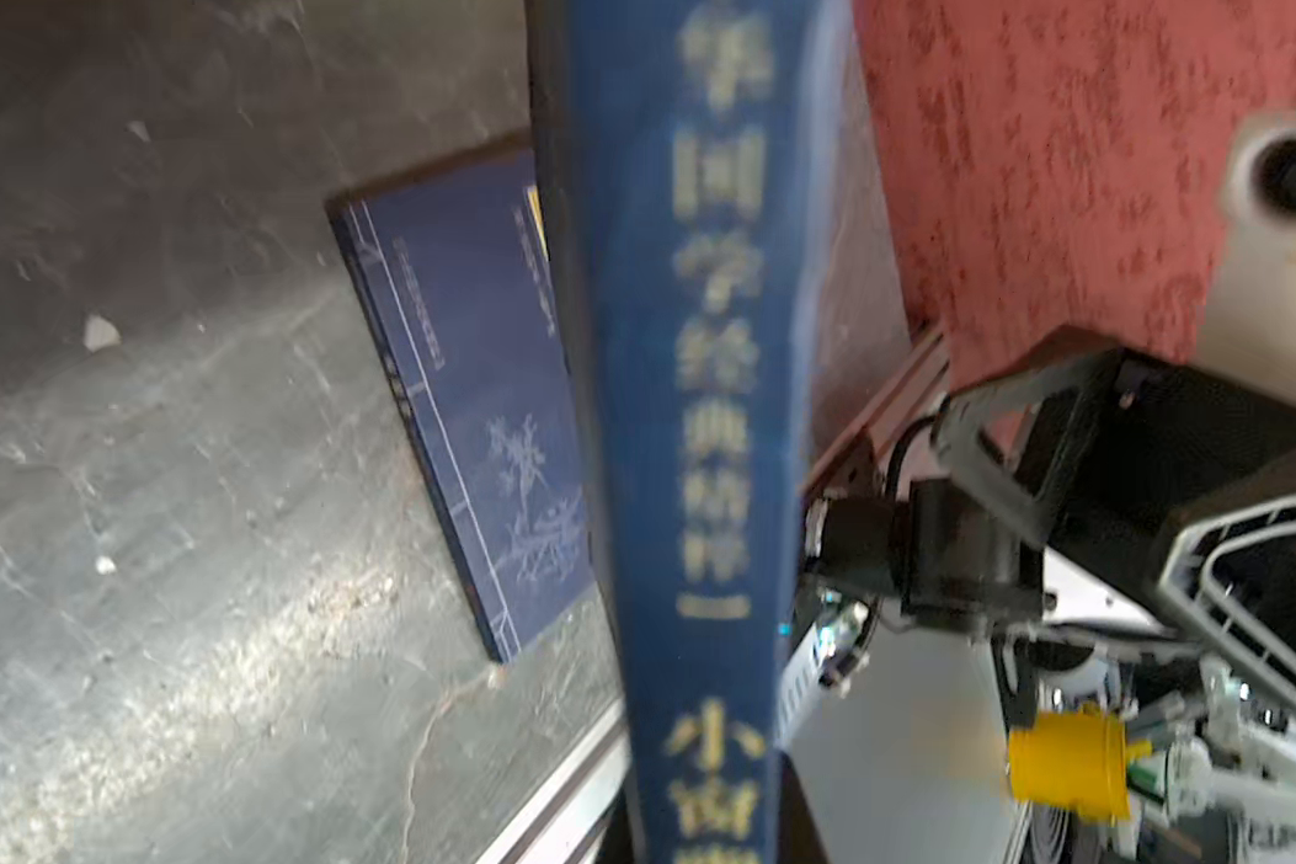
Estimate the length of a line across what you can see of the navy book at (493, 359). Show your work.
Actual size ≈ 18.8 cm
Endpoints: (426, 172), (579, 595)
Size in pixels = √((579 - 426)² + (595 - 172)²) = 450 px
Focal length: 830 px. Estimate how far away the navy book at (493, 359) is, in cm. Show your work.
Distance = focal length · actual size / size in pixels = 830 · 18.8 / 450 = 34.7 cm
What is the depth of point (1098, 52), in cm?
67.9
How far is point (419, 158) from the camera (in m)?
0.34
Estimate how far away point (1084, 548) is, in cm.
25.8
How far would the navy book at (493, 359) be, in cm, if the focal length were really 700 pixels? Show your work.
Distance = focal length · actual size / size in pixels = 700 · 18.8 / 450 = 29.2 cm
